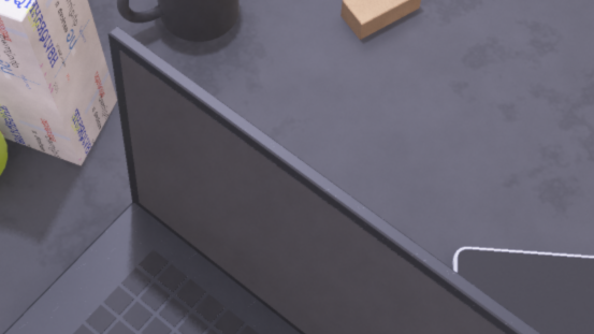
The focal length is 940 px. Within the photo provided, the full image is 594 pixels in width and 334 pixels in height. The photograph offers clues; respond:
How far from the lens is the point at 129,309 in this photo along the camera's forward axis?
2.298 ft

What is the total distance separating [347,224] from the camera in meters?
0.53

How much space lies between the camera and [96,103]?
2.465 feet

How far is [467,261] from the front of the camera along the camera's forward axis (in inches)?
28.65

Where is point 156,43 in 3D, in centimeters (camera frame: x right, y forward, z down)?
(-12.3, 82.2, -10.8)

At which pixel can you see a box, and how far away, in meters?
(380,3), 0.815 meters

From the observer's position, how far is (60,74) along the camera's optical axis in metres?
0.67

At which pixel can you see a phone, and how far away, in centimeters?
(575, 298), 71.6 centimeters

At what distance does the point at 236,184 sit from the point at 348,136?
216 millimetres

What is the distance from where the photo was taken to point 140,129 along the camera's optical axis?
629 millimetres

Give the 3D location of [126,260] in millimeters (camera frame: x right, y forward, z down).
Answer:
(-131, 719, 71)

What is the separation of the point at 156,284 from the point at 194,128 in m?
0.18

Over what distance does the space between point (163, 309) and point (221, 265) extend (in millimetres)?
54

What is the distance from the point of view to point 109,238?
0.73 m

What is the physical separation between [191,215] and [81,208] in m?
0.12

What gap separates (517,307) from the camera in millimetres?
712
